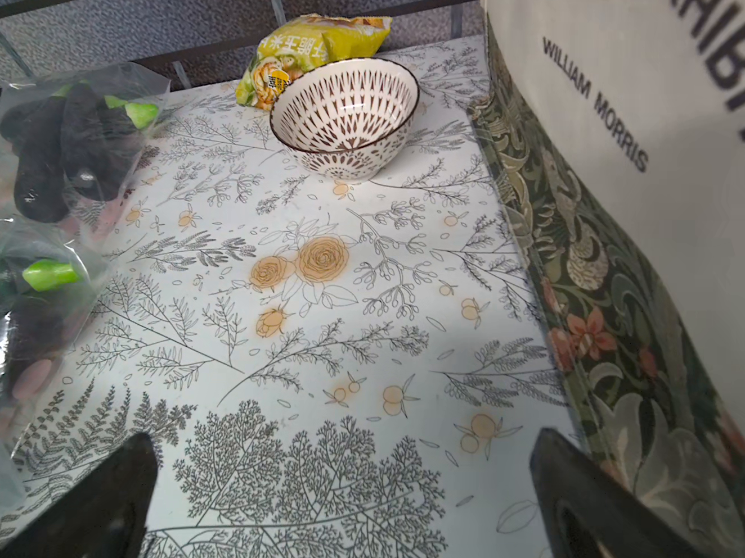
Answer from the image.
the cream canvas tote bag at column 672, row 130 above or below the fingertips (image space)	above
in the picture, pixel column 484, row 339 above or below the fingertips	above
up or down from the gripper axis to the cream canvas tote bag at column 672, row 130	up
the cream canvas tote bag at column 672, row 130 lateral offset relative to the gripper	right by 0.100 m
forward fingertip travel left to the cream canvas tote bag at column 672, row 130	0.054 m
